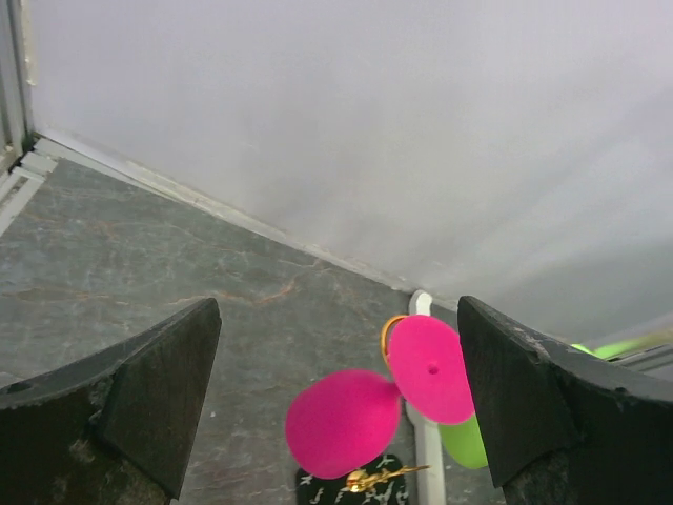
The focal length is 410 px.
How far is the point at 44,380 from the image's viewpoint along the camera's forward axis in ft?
0.26

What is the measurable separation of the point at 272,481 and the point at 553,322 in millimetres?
582

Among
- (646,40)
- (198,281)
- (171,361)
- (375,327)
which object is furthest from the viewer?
(375,327)

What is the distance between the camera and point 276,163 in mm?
528

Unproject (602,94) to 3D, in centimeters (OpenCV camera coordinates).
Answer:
(25.9, -15.8, 40.6)

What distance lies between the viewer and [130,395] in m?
0.09

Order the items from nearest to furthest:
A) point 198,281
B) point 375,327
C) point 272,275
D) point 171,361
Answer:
point 171,361 < point 198,281 < point 272,275 < point 375,327

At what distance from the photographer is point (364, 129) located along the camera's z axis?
1.545 ft

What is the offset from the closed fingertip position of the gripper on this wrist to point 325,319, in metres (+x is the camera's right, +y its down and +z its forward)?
(-0.023, 0.079, 0.448)

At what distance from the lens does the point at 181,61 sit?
1.438ft

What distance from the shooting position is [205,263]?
0.55m

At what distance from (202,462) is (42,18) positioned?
496mm

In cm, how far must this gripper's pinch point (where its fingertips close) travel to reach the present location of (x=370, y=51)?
33.4

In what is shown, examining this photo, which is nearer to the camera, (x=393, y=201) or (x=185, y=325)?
(x=185, y=325)

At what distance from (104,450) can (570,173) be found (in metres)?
0.53

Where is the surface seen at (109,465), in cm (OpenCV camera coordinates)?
(-4.5, 4.2, 7.9)

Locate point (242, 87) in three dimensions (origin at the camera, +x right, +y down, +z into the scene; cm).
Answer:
(-11.1, -18.1, 45.2)

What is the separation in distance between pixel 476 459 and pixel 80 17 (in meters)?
0.62

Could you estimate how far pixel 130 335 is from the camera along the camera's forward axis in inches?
18.20

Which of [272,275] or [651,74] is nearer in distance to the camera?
[651,74]

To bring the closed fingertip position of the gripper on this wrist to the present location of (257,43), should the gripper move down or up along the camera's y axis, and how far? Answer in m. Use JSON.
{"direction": "up", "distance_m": 0.229}

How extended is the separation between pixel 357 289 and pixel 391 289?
0.07m

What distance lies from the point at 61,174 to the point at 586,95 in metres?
0.62

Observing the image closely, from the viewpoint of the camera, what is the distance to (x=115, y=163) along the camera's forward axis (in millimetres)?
560

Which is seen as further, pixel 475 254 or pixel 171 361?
pixel 475 254

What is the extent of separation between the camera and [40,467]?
6.2 cm

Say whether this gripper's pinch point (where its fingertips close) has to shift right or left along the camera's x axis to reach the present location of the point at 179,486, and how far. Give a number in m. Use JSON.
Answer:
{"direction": "left", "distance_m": 0.043}
